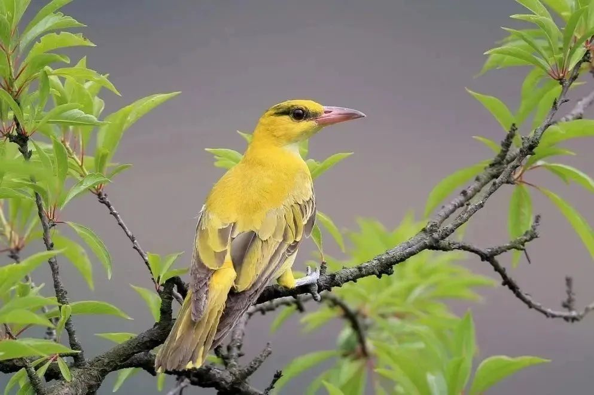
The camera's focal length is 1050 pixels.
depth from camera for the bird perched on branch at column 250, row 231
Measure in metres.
0.750 metres
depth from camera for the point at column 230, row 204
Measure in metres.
0.766 metres
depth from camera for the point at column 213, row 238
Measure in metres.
0.730 metres
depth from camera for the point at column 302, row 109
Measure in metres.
0.893 metres
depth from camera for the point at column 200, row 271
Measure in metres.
0.703 metres
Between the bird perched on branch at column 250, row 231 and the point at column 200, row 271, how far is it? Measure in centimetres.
6.2 centimetres
